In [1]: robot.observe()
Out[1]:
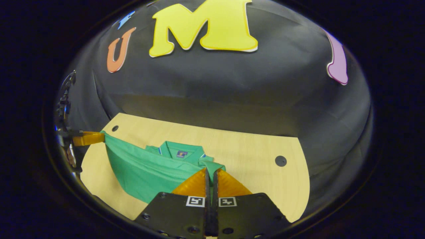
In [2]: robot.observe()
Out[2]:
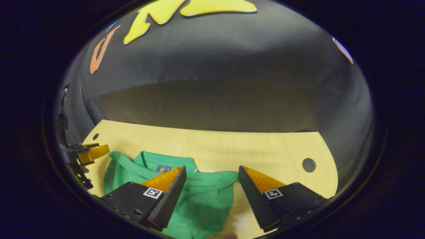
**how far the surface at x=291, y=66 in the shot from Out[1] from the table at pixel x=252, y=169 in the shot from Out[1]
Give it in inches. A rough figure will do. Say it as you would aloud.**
fifteen inches

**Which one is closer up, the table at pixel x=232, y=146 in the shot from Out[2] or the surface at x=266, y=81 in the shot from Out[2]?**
the surface at x=266, y=81 in the shot from Out[2]

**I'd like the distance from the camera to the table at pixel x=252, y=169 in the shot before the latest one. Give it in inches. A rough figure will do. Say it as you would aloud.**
twelve inches

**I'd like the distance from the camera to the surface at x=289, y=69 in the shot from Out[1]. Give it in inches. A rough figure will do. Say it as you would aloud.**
seven inches

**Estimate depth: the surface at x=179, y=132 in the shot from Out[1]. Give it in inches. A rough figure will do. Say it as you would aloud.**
eighteen inches

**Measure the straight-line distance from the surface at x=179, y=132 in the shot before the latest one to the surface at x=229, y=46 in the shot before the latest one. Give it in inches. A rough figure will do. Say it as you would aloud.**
sixteen inches

